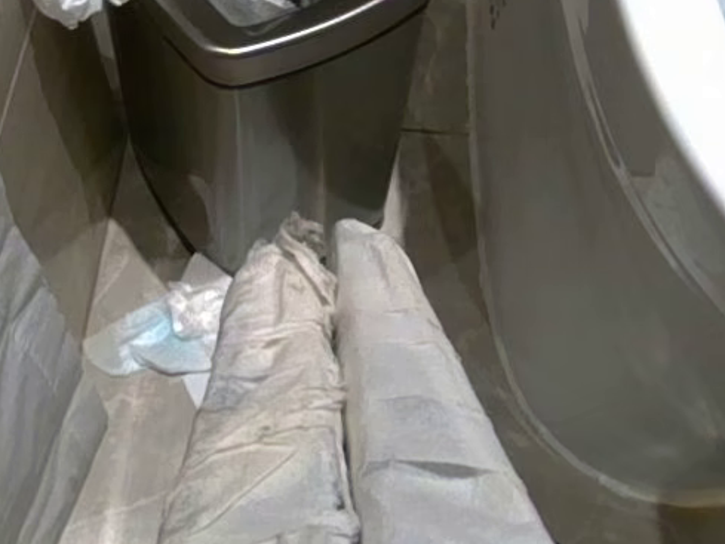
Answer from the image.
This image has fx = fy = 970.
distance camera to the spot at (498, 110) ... 0.862 meters
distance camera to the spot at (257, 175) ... 0.681 meters
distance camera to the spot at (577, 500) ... 0.774 meters
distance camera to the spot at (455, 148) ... 0.933 meters
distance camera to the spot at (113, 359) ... 0.766 meters
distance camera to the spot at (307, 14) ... 0.580 meters
